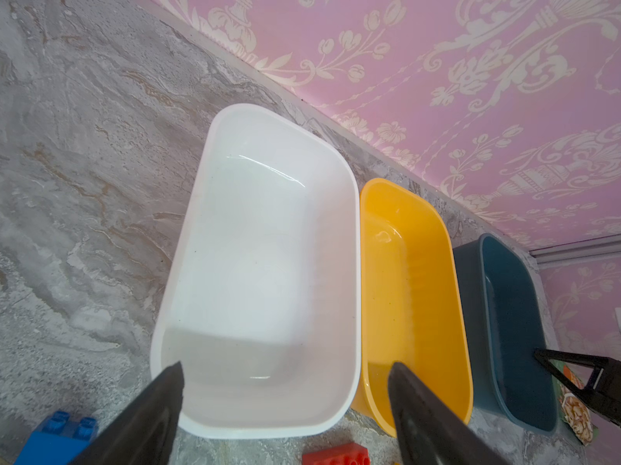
Question: Is the horizontal gap from the yellow tub near (411,314) to the right edge bigger than half the image width?
Answer: no

Question: Imagine wiping the image blank with a sideways stroke beginning at the right border. Does the yellow tub near (411,314) vanish ahead of the centre point?
Answer: yes

